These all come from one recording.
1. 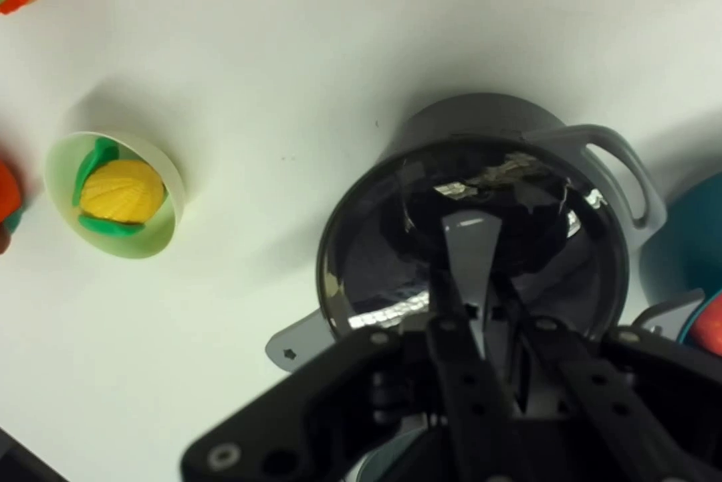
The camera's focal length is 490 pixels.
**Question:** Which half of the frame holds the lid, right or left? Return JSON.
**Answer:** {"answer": "right"}

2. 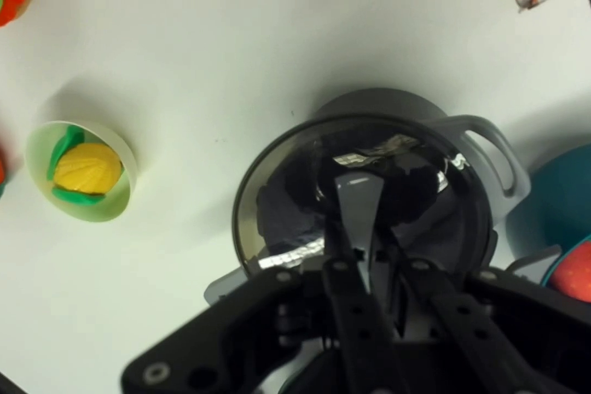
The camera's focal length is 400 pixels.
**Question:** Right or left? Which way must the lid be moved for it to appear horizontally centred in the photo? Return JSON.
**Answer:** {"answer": "left"}

